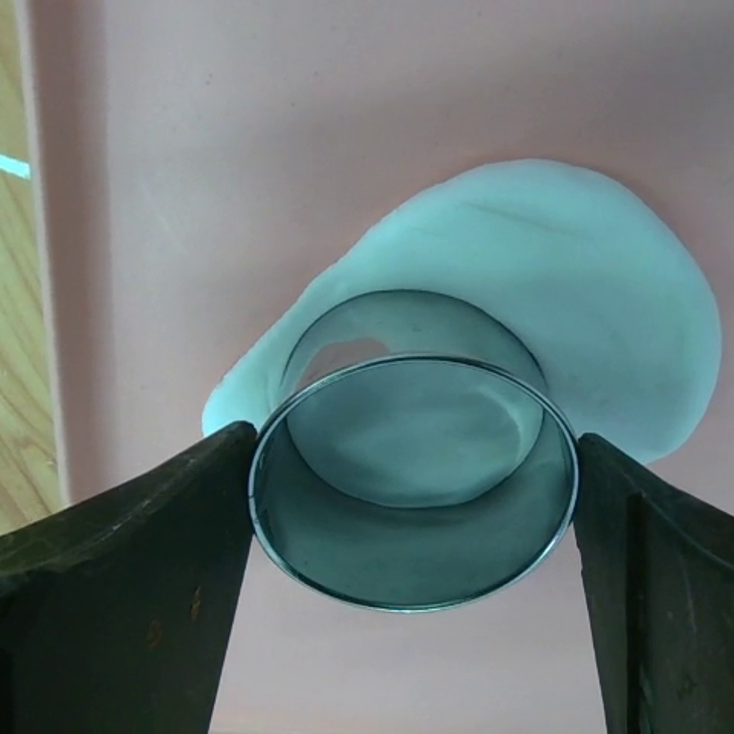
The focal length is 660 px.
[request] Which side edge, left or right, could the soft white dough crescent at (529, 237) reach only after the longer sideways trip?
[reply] Left.
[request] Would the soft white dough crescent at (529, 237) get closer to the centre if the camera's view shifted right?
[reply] Yes.
